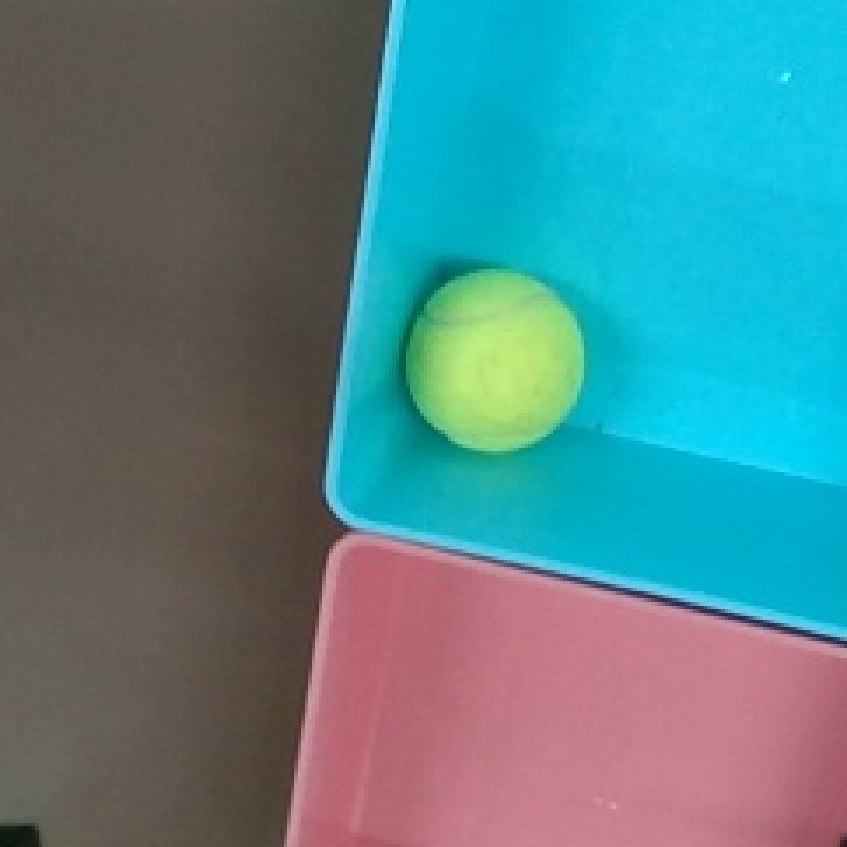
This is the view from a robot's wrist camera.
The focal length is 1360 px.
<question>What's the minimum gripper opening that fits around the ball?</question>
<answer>It's about 6.4 cm across.</answer>
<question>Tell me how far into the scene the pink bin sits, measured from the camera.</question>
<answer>61.4 cm or so.</answer>
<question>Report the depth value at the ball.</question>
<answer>About 48.3 cm.</answer>
